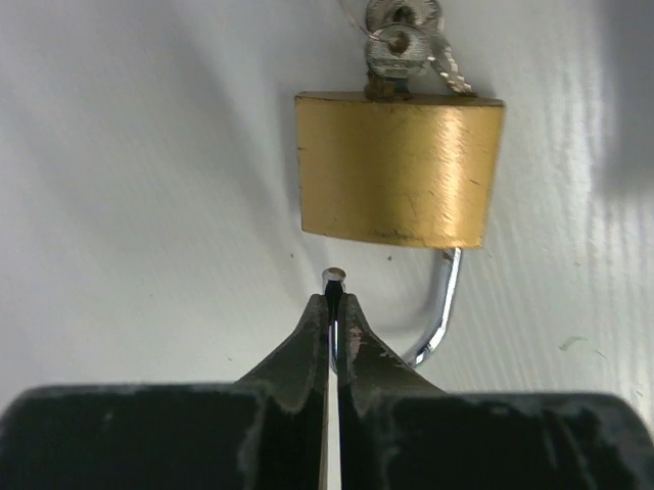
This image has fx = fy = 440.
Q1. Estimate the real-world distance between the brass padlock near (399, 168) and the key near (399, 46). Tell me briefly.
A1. Straight line: 0.038m.

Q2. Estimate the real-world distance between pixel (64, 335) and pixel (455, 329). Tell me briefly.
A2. Straight line: 0.219m.

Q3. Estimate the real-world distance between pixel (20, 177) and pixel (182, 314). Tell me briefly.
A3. Straight line: 0.099m.

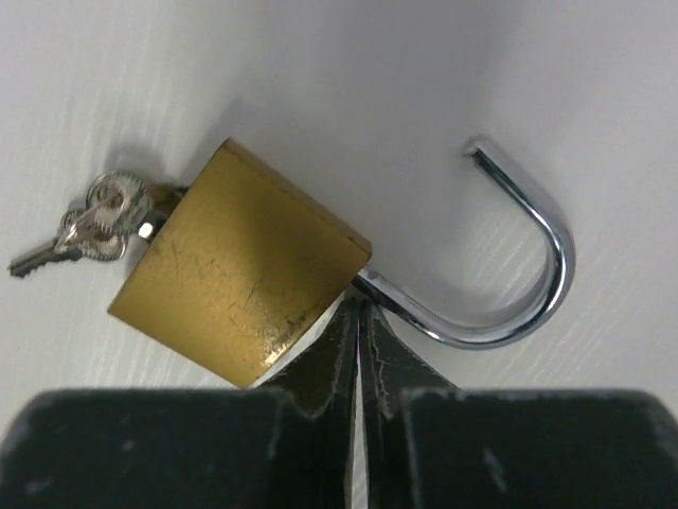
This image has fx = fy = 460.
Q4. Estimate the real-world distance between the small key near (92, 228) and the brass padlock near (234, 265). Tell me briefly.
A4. Straight line: 0.049m.

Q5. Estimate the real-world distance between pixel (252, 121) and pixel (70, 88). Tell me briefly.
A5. Straight line: 0.050m.

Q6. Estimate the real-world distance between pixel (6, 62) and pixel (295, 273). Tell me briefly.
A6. Straight line: 0.096m.

